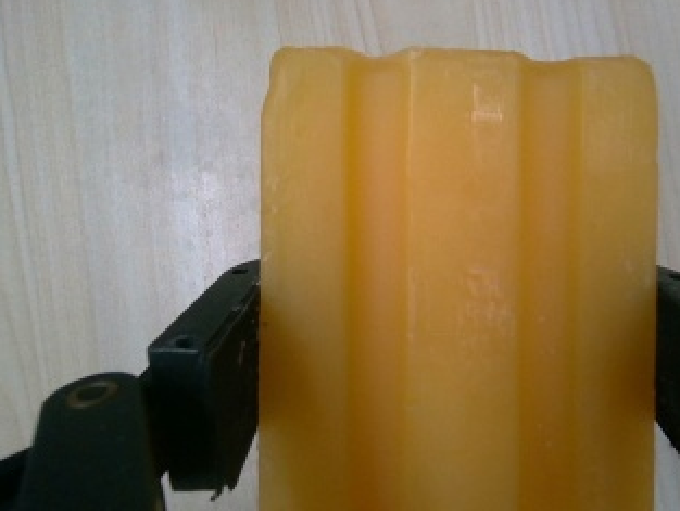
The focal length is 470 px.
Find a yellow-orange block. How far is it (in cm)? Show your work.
Location: (455, 272)
Edge pixels: (261, 279), (655, 279)
Apparent size = 655 - 261 = 394 px
Real size ≈ 6.6 cm
Distance = focal length · real size / apparent size = 470 · 6.6 / 394 = 7.9 cm
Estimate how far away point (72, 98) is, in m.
0.18
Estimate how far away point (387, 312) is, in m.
0.08
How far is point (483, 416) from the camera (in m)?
0.07
